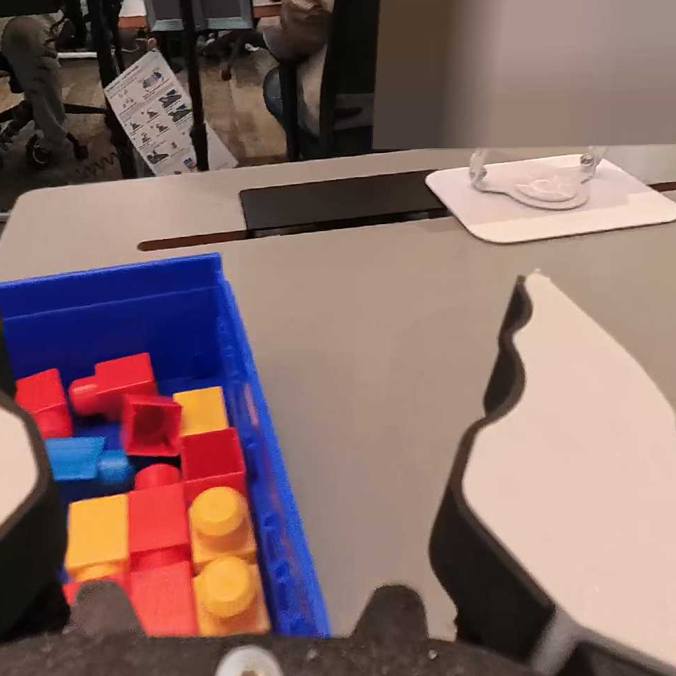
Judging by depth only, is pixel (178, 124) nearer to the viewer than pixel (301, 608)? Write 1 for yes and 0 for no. 0
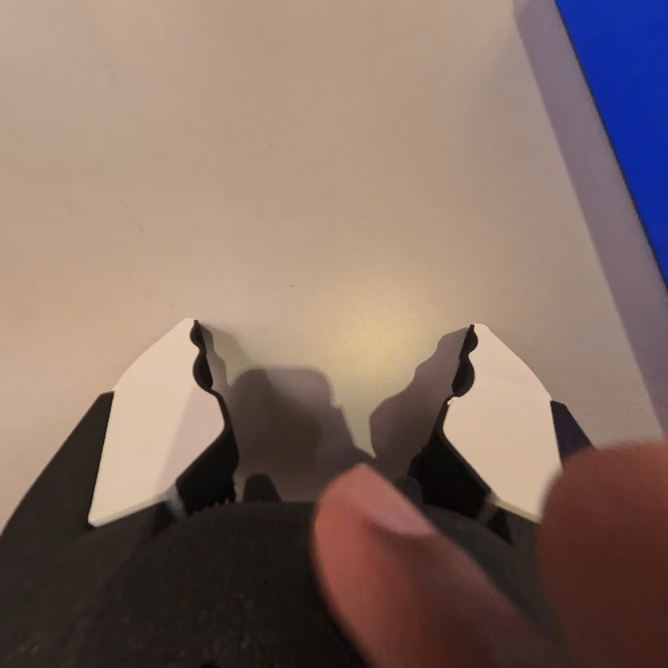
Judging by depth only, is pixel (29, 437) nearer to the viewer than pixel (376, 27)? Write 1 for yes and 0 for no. 1
